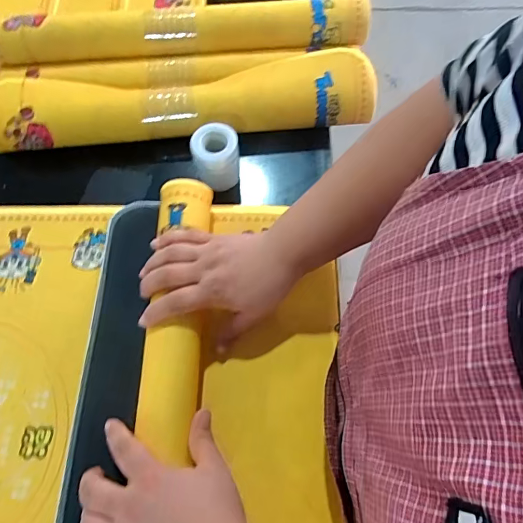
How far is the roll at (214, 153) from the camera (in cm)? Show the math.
Edges: (215, 122), (215, 192)
Actual size ≈ 8.6 cm
Size in the image = 192 - 122 = 70 px
Focal length ≈ 410 px
Depth = focal length * actual size / size in the image = 410 * 8.6 / 70 = 50.4 cm
